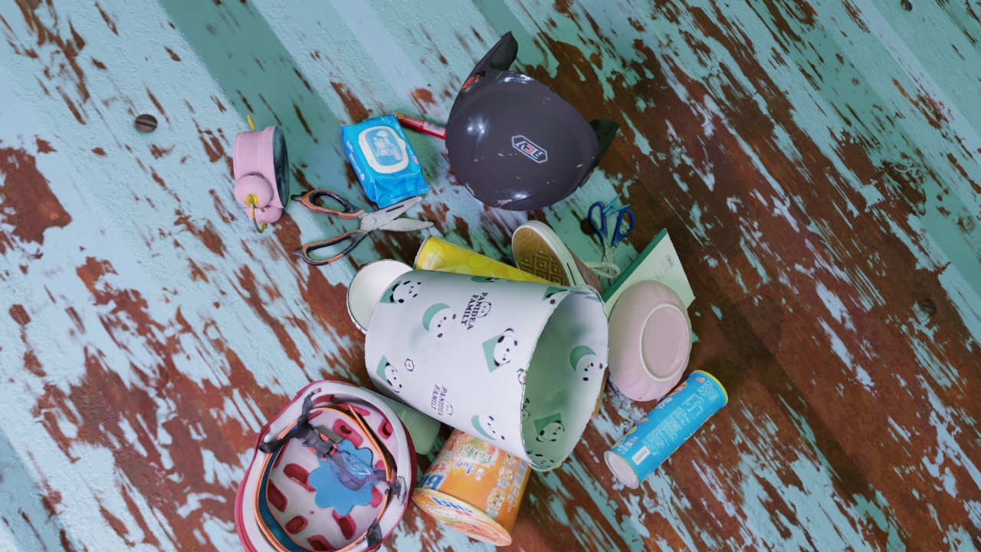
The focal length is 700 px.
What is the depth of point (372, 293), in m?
0.994
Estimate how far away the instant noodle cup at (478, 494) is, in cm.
95.7
